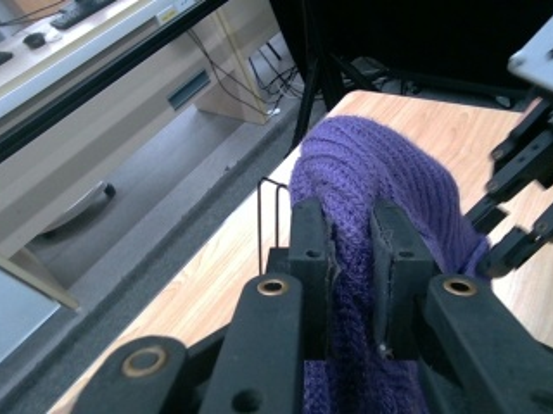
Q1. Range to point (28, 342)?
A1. It's roughly 138.6 cm from the lens.

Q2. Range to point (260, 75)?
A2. It's roughly 218.5 cm from the lens.

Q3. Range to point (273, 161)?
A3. It's roughly 165.4 cm from the lens.

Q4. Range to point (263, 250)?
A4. It's roughly 55.5 cm from the lens.

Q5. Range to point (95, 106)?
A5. It's roughly 132.2 cm from the lens.

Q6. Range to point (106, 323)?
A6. It's roughly 138.2 cm from the lens.

